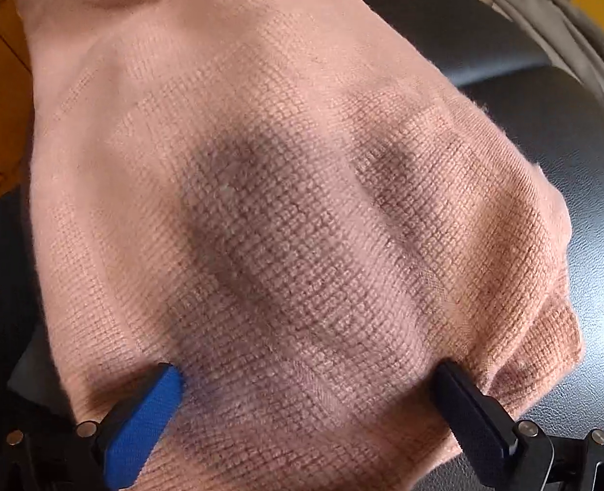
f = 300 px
Give me the direct distance from the spot at pixel <339, 193> to the dusty-pink knitted sweater seen at <287, 207>.

about 0.018 m

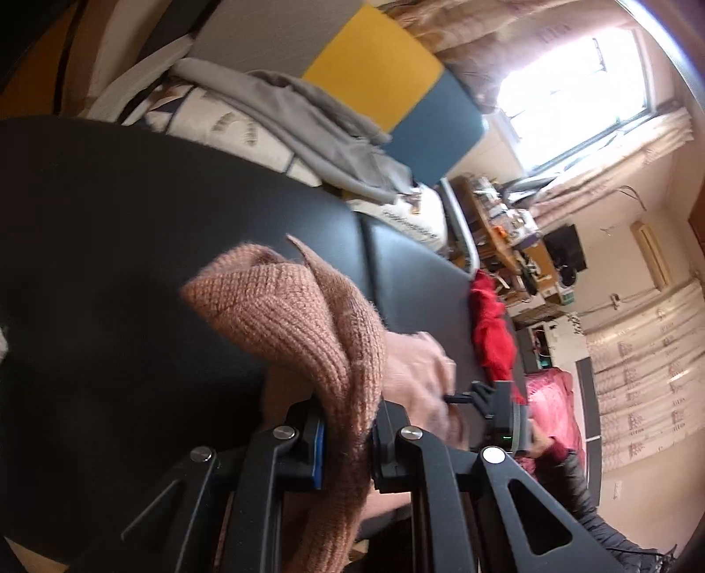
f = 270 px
Give me the direct distance from the crumpled red garment seen at <493, 330> to the pink knitted sweater seen at <309, 317>.

about 0.730 m

